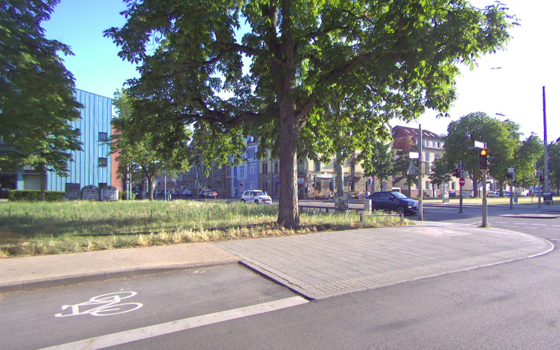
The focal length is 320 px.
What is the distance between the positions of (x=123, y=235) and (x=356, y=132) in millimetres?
9651

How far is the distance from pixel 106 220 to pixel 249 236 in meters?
5.53

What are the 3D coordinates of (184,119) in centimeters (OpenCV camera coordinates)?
(-400, -222, 1323)

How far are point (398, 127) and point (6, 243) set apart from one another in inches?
3202

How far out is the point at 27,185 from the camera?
3738 cm

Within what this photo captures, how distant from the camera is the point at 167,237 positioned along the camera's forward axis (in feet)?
25.2

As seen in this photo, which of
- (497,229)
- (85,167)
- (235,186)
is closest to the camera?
(497,229)

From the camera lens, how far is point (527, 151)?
205 feet

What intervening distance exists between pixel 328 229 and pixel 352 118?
5.32m

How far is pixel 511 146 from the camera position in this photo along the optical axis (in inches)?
2592

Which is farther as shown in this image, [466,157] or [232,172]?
[232,172]

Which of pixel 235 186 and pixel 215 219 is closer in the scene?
pixel 215 219

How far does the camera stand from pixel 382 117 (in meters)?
14.4

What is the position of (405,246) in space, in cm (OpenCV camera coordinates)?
(295, 162, 755)

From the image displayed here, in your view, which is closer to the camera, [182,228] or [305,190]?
[182,228]

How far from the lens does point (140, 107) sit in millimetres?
10488

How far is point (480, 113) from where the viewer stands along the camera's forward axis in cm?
6092

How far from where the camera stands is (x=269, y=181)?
64.3m

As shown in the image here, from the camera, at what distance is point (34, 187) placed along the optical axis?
3099cm

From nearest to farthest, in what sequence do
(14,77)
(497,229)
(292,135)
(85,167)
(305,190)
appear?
(14,77) → (292,135) → (497,229) → (85,167) → (305,190)

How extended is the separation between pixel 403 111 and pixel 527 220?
8160 mm

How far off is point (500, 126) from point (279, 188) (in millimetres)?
63679

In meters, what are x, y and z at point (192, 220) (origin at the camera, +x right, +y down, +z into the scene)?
(-2.96, 1.49, 10.67)
